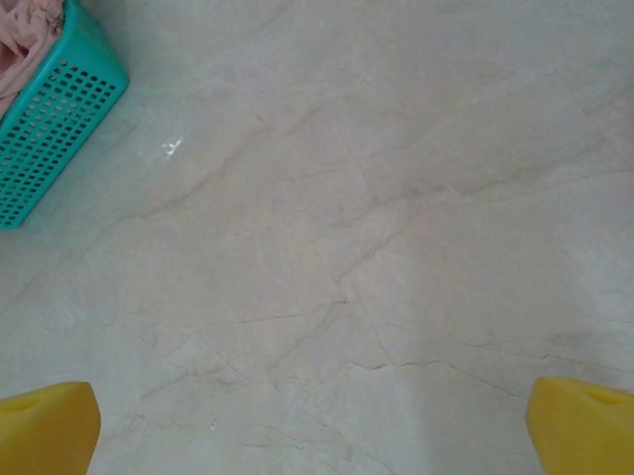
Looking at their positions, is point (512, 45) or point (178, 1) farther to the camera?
point (178, 1)

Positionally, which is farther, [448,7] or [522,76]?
[448,7]

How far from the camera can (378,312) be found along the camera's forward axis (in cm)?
31.6

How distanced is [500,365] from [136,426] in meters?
0.33

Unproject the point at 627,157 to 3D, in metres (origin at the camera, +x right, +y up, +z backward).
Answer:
(0.188, 0.048, -0.264)

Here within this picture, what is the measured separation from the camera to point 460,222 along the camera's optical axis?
303 millimetres

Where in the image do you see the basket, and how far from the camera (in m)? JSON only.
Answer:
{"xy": [41, 129], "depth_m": 0.492}

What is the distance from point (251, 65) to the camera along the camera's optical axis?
43.9cm

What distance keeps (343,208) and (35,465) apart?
0.29 m

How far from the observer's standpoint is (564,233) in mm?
270

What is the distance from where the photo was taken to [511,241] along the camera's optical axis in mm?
284

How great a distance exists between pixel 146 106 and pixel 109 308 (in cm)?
24.0

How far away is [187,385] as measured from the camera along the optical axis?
0.39 meters

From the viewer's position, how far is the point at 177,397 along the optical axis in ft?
1.27

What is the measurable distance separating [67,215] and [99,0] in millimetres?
334

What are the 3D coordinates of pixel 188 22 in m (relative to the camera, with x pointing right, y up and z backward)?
(-0.154, 0.256, -0.508)

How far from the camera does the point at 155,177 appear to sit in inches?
18.61

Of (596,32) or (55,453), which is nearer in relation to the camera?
(55,453)
